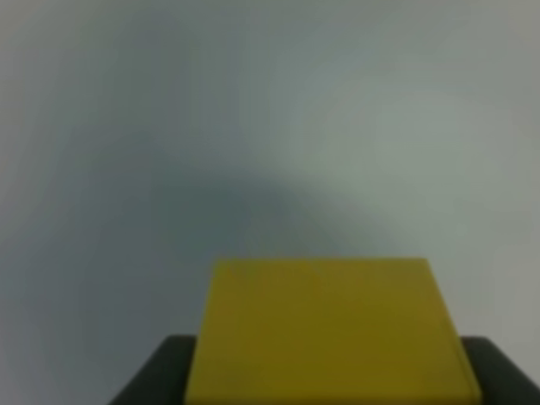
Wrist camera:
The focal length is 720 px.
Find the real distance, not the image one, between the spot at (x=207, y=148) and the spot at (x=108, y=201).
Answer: 3.7 cm.
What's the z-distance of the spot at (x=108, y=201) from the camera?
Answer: 23.8 cm.
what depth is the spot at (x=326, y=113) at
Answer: 23.3 cm.
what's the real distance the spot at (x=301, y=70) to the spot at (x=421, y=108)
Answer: 4.1 cm.
